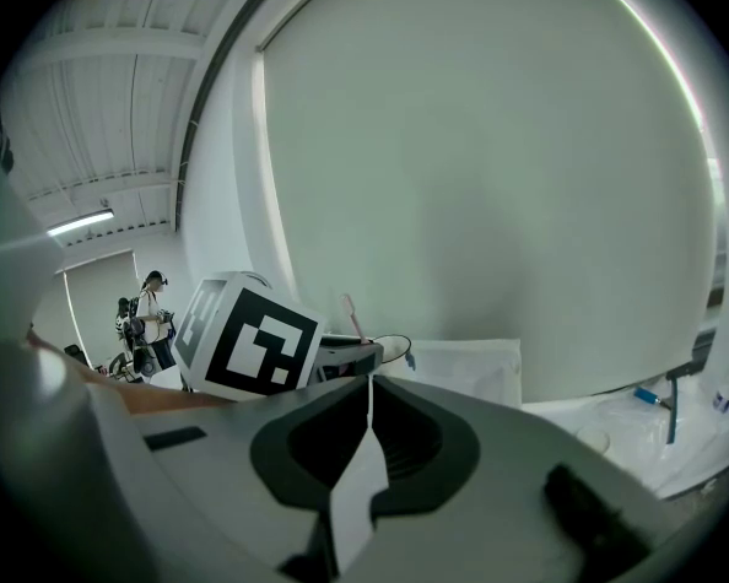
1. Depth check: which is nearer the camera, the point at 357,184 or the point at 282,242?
the point at 357,184
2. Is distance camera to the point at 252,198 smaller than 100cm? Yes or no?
yes
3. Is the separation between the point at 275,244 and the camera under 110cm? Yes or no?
yes
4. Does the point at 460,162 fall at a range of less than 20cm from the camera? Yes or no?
no
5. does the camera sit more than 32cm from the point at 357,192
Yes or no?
yes
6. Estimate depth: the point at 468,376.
24.5cm
